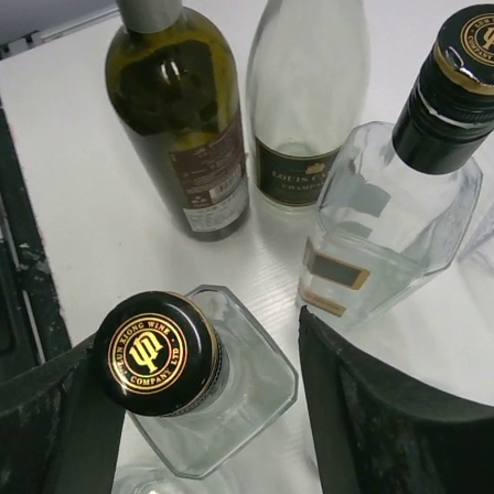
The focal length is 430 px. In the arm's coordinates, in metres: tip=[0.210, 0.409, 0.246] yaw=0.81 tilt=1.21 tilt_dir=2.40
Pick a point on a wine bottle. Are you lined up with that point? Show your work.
Wine bottle: pixel (308, 66)
Spot straight below the gripper: (215, 324)
Gap right in the image: about 0.047 m
Gap up in the image: about 0.155 m
Image right, in the arm's axes = (cos(yaw), sin(yaw)) = (cos(0.81), sin(0.81)) = (0.689, 0.724)
Image up, in the arm's axes = (-sin(yaw), cos(yaw)) = (-0.724, 0.689)
Move = gap right * image right + gap up * image up = 0.047 * (0.689, 0.724) + 0.155 * (-0.724, 0.689) = (-0.080, 0.141) m
Goal = tip + move = (0.210, 0.409) + (-0.080, 0.141) = (0.130, 0.550) m
Distance to move = sqrt((-0.080)^2 + 0.141^2) = 0.162 m
Lined up (within 0.02 m)? 0.162 >= 0.02, so no
